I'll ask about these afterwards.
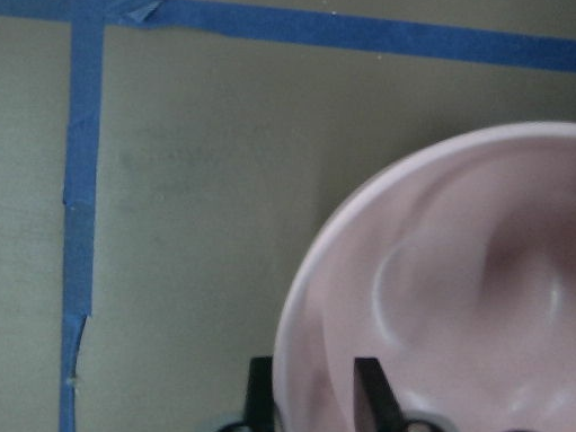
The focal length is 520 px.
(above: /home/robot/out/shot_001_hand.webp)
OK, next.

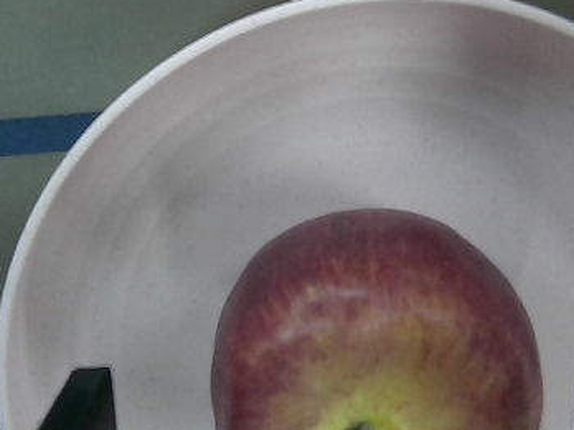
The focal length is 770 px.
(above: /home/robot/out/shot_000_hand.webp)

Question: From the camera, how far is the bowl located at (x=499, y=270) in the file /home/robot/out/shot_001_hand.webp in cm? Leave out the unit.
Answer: 17.0

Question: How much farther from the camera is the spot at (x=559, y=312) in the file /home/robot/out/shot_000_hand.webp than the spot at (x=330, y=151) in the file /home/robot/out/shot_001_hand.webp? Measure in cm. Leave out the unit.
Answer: 4.8

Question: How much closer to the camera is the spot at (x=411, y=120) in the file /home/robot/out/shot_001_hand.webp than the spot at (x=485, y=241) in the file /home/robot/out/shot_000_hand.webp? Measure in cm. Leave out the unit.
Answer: 4.3

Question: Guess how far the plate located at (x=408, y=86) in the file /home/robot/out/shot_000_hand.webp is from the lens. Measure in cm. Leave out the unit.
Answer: 19.5

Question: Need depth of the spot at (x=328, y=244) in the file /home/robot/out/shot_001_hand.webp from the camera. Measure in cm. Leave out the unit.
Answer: 16.1

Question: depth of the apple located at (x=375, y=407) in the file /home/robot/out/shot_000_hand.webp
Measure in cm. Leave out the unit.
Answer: 15.0

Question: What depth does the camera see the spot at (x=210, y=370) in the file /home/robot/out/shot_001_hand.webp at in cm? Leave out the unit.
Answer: 18.8

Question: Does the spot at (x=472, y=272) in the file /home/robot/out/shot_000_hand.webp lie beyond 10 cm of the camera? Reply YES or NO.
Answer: YES

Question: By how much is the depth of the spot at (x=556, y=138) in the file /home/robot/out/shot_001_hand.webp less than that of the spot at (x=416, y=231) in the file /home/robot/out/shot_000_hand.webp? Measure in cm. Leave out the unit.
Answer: 3.0

